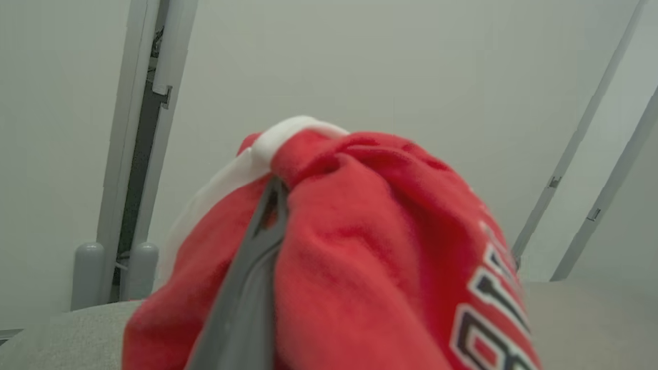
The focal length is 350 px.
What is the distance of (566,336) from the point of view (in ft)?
1.607

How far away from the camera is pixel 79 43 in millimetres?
383

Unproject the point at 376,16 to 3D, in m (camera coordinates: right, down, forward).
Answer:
(0.075, -0.268, 0.553)

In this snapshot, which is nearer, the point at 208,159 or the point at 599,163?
the point at 208,159

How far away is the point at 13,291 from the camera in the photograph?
47.2 centimetres

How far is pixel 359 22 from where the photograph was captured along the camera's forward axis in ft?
1.782

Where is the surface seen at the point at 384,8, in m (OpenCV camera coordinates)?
(0.086, -0.282, 0.552)

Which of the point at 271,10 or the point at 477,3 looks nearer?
the point at 271,10

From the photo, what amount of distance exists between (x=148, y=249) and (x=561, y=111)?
995 millimetres

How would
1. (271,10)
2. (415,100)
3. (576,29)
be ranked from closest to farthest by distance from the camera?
(271,10) < (415,100) < (576,29)

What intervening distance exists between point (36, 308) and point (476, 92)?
34.46 inches

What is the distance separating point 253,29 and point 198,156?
20.4 cm

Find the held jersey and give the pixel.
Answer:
[359,269]

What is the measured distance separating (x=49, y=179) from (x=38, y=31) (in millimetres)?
189

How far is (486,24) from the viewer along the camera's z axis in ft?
2.179

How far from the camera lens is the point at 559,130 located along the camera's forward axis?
0.948 meters

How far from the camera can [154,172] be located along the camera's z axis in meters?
0.498

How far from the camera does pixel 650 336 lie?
0.575 m
